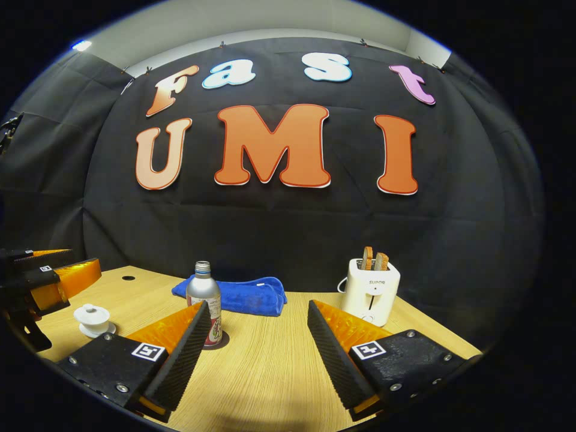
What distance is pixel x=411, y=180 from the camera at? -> That's 0.555 meters.
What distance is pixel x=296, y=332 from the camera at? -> That's 0.383 meters.
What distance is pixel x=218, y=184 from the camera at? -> That's 0.604 meters.
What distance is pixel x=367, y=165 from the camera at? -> That's 0.575 meters.
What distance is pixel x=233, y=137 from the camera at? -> That's 0.592 meters.
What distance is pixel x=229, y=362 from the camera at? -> That's 0.244 meters.
